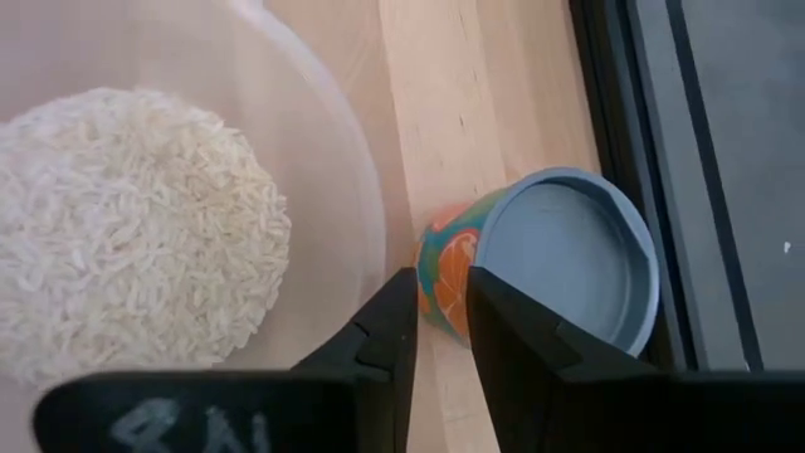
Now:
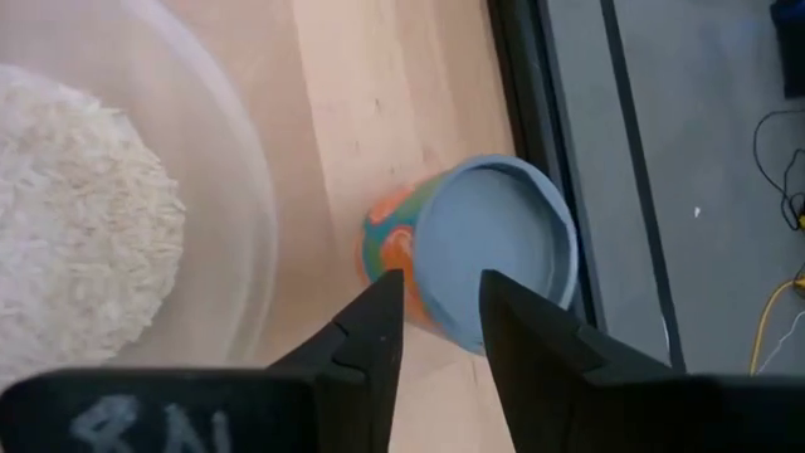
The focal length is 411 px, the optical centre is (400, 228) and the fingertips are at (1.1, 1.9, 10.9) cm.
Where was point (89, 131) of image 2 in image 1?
[214, 149]
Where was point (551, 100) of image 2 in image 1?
[643, 116]
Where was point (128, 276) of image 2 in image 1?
[239, 285]
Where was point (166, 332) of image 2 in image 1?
[268, 341]
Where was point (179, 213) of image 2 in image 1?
[285, 228]
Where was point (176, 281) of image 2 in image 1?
[279, 293]
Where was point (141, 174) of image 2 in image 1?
[255, 189]
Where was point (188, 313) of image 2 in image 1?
[288, 324]
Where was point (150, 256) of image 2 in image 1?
[258, 267]
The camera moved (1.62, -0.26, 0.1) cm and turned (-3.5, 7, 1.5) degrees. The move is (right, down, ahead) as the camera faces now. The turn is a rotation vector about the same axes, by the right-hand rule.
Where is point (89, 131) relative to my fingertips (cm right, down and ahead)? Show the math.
Same point in image 1: (214, 149)
Lens distortion: small
With the camera's turn undone = (214, 149) rotated by (3.5, -7, -1.5) degrees = (144, 122)
Shift in x = 144 - 89 = 55 px
Pixels from centre = 144 - 400 = -256 px
Depth = (focal length * move right - pixels from centre * move ahead) / shift = (411 * 1.62 - (-256) * 0.1) / 55 = (665.82 - (-25.6)) / 55 = 691.42 / 55 = 12.6 cm
Right of the camera ≈ -9.7 cm
Down from the camera ≈ -3.0 cm
Offset = (right, down, depth) - fingertips = (-9.7, -3.0, 12.6) - (1.1, 1.9, 10.9) = (-10.8, -4.9, 1.7) cm
Would closing now pinch that exact spot? no
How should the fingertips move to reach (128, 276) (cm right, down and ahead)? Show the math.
Same point in image 1: (239, 285)
Lens distortion: small
With the camera's turn undone = (239, 285) rotated by (3.5, -7, -1.5) degrees = (181, 267)
Shift in x = 181 - 128 = 53 px
Pixels from centre = 181 - 400 = -219 px
Depth = (focal length * move right - pixels from centre * move ahead) / shift = (411 * 1.62 - (-219) * 0.1) / 53 = (665.82 - (-21.9)) / 53 = 687.72 / 53 = 13.0 cm
Right of the camera = (x - centre x) * depth / focal length = (128 - 400) * 13.0 / 411 = -8.6 cm
Down from the camera = (y - centre y) * depth / focal length = (276 - 228) * 13.0 / 411 = 1.5 cm
Offset = (right, down, depth) - fingertips = (-8.6, 1.5, 13.0) - (1.1, 1.9, 10.9) = (-9.7, -0.4, 2.1) cm
Would closing now pinch that exact spot? no
